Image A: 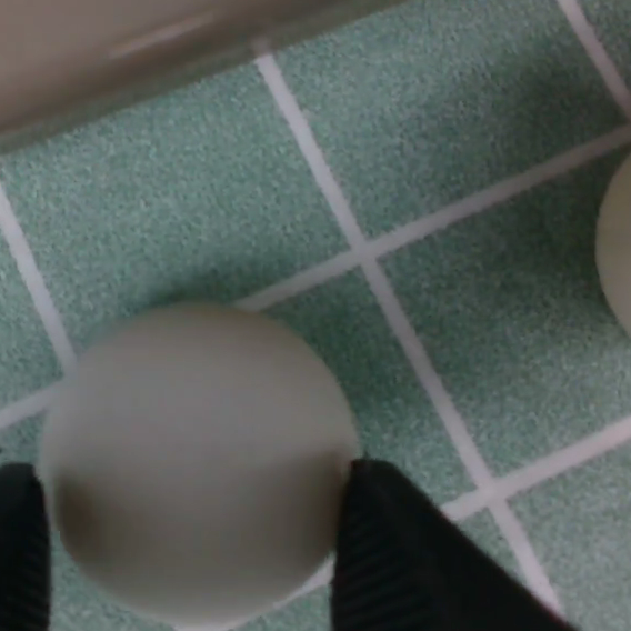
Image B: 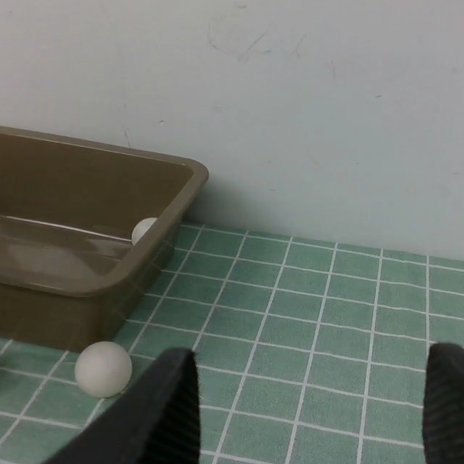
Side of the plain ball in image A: left.
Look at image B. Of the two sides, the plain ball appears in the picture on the left.
